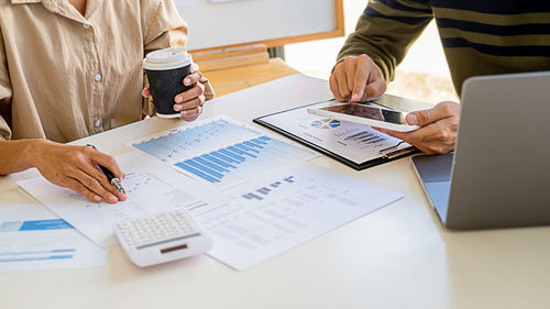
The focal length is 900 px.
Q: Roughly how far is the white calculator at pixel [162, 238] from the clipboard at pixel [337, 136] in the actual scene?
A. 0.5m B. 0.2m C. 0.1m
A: A. 0.5m
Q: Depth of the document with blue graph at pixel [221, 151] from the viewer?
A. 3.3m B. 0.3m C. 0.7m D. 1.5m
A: D. 1.5m
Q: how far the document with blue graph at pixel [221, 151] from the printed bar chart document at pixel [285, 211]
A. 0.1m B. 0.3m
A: B. 0.3m
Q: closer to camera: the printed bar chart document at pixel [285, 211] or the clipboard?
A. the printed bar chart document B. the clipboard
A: A. the printed bar chart document
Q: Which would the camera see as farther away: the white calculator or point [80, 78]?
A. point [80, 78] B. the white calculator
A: A. point [80, 78]
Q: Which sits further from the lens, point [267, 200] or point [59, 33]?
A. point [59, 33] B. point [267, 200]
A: A. point [59, 33]
